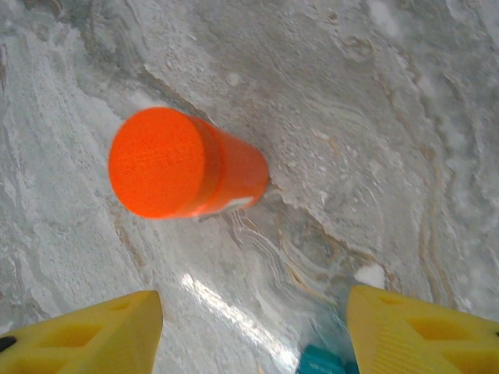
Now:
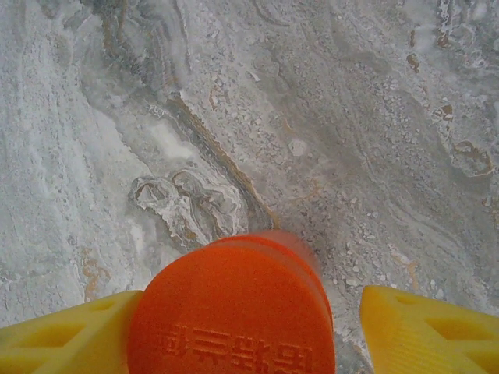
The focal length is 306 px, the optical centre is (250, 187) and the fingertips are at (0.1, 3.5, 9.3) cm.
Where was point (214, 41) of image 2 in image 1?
[159, 21]
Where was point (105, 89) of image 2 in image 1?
[94, 80]
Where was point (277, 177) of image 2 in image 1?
[223, 105]
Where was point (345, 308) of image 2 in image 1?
[290, 184]
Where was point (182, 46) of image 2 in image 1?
[137, 31]
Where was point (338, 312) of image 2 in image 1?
[287, 188]
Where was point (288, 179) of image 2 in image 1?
[232, 104]
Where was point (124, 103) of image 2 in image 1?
[108, 85]
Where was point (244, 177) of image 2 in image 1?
[201, 112]
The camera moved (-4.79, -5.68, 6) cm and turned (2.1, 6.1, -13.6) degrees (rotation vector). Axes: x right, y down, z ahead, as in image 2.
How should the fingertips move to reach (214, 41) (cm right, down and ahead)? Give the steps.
Match in image 1: (159, 21)
Lens distortion: small
Corrected for the turn = (159, 21) rotated by (-2.1, -6.1, 13.6) degrees = (166, 10)
Parallax in x = 166 − 214 = -48 px
Pixels from centre = 166 − 250 = -84 px
Depth = (focal length × move right − pixels from centre × move ahead) ÷ parallax = (306 × (-4.79) − (-84) × 6) ÷ (-48) = (-1465.74 − (-504)) ÷ (-48) = -961.74 ÷ (-48) = 20.0 cm
Right of the camera = (x − centre x) × depth ÷ focal length = (214 − 250) × 20.0 ÷ 306 = -2.4 cm
Down from the camera = (y − centre y) × depth ÷ focal length = (41 − 187) × 20.0 ÷ 306 = -9.5 cm
From the fingertips = (right, down, depth) − fingertips = (-2.4, -9.5, 20.0) − (0.1, 3.5, 9.3) = (-2.5, -13.0, 10.7) cm
Would the fingertips close on that exact spot? no
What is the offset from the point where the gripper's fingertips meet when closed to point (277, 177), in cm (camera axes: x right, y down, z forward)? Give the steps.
Match in image 1: (223, 105)
Lens distortion: small
Corrected for the turn = (223, 105) rotated by (-2.1, -6.1, 13.6) degrees = (209, 108)
Parallax in y = 108 − 177 = -69 px
Pixels from centre = 108 − 187 = -79 px
Depth = (focal length × move down − pixels from centre × move ahead) ÷ parallax = (306 × (-5.68) − (-79) × 6) ÷ (-69) = (-1738.08 − (-474)) ÷ (-69) = -1264.08 ÷ (-69) = 18.3 cm
Right of the camera = (x − centre x) × depth ÷ focal length = (277 − 250) × 18.3 ÷ 306 = 1.6 cm
Down from the camera = (y − centre y) × depth ÷ focal length = (177 − 187) × 18.3 ÷ 306 = -0.6 cm
From the fingertips = (right, down, depth) − fingertips = (1.6, -0.6, 18.3) − (0.1, 3.5, 9.3) = (1.5, -4.1, 9.0) cm
Would the fingertips close on that exact spot? no
